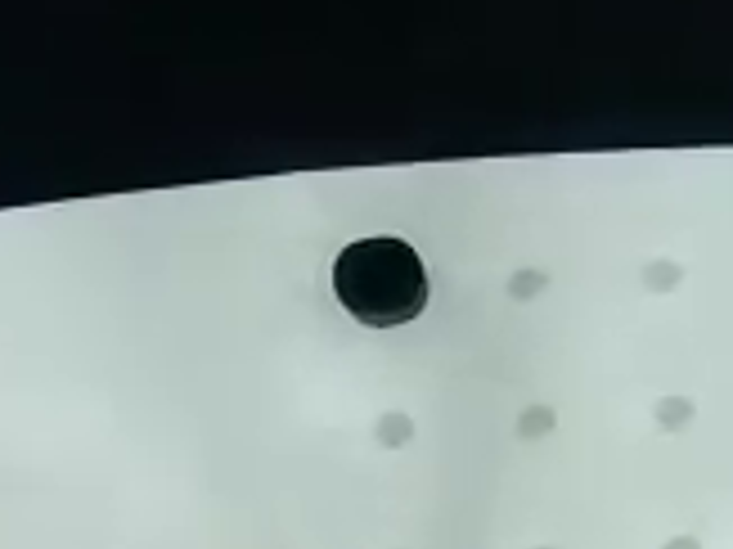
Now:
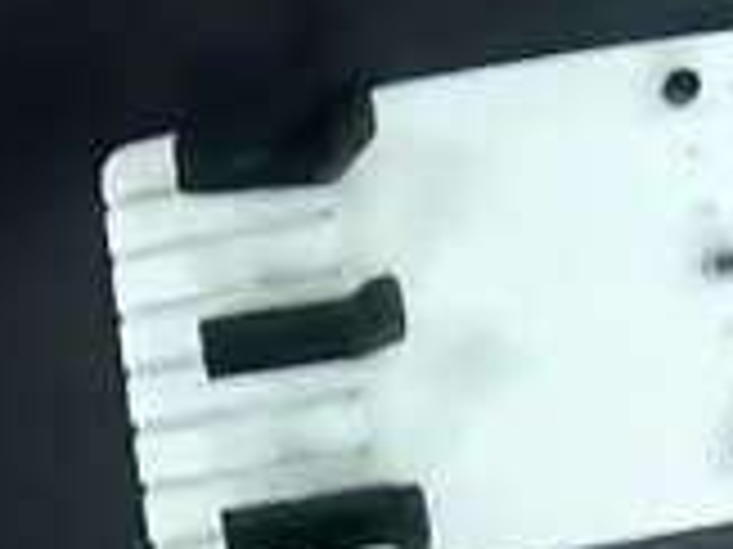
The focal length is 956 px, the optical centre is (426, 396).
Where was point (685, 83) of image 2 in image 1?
[391, 270]
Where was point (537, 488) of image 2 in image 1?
out of view
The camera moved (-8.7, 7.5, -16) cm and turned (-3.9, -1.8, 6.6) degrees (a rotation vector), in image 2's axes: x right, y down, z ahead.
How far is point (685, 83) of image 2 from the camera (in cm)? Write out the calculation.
Match in image 1: (391, 270)
Lens distortion: too large to triangulate
Estimated depth ~ 28.2 cm
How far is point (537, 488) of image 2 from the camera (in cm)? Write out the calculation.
Match in image 1: out of view, so can't triangulate
Estimated depth ~ 29.6 cm
